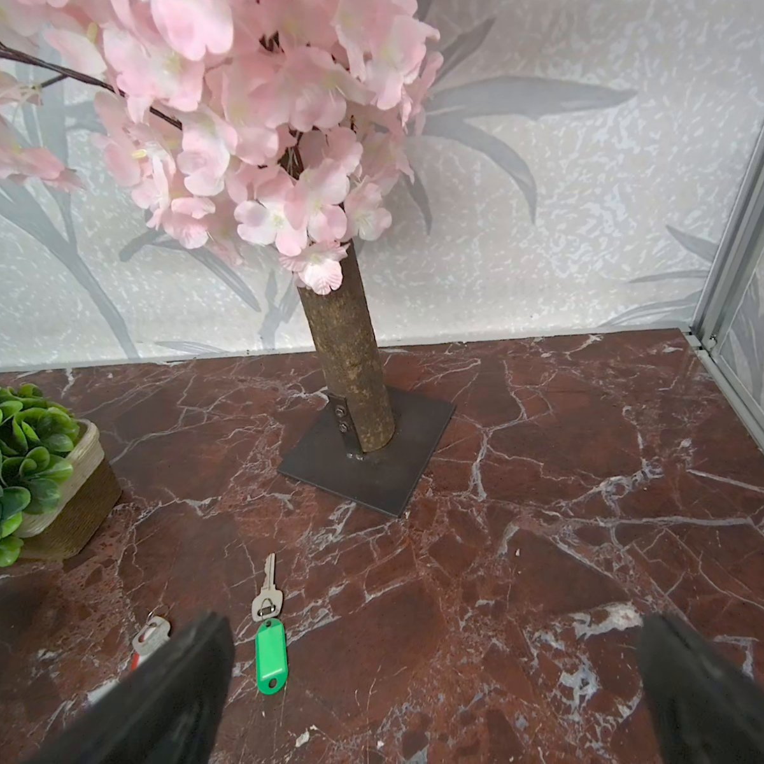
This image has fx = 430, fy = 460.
axial distance tip to the green tag at 271,635 - 152 mm
hand lateral shift for the green tag at 271,635 - left: 127 mm
Own-frame vertical end effector shift toward the green tag at 271,635 - down
